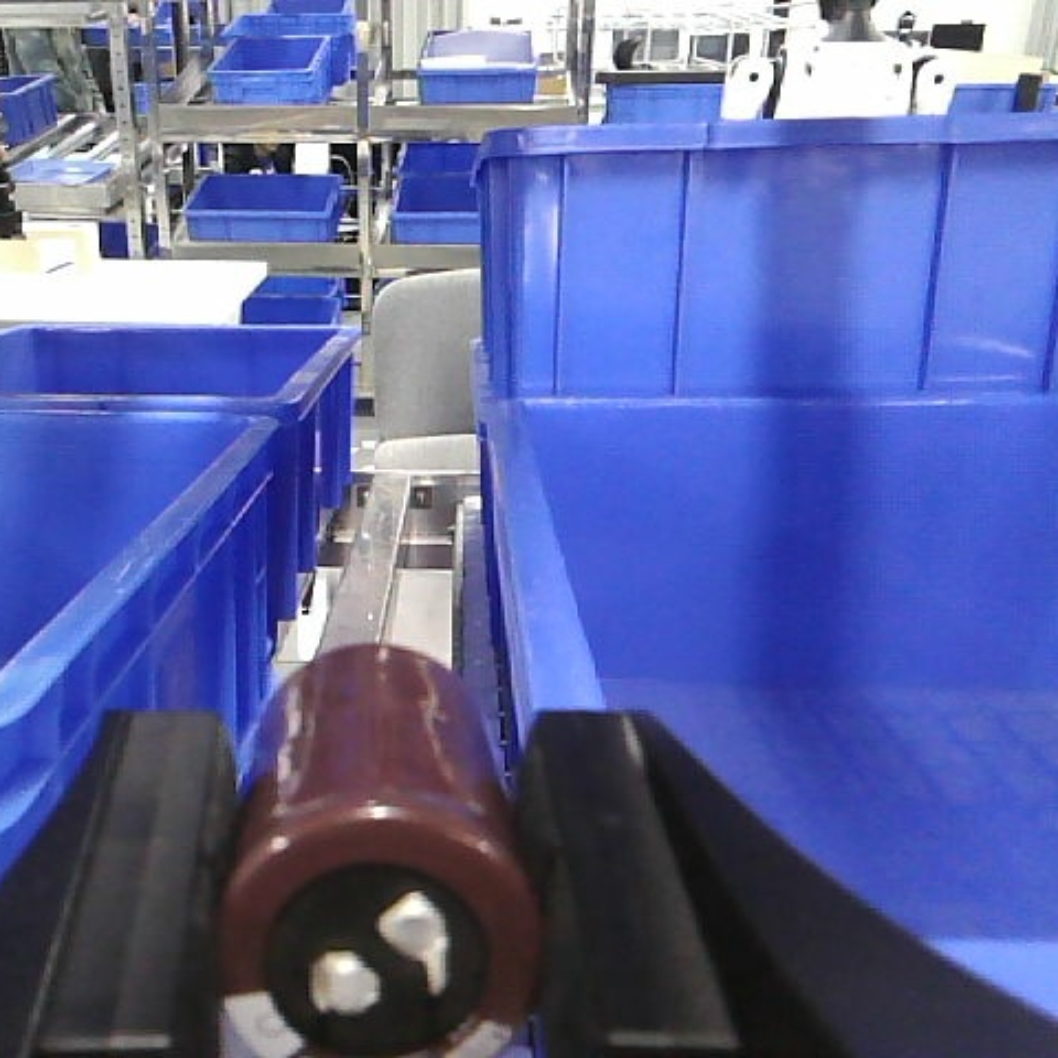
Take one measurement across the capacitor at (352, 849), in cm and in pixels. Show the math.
Physical span ≈ 2.5 cm
Edges: (236, 849), (516, 849)
Span in pixels = 516 - 236 = 280 px
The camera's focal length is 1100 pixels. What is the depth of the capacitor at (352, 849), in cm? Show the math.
Depth = focal length * physical span / span in pixels = 1100 * 2.5 / 280 = 9.8 cm
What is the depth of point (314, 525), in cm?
87.0
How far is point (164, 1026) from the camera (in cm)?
7.3
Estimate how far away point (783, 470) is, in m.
0.571
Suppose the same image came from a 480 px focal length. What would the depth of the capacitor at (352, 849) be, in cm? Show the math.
Depth = focal length * physical span / span in pixels = 480 * 2.5 / 280 = 4.3 cm
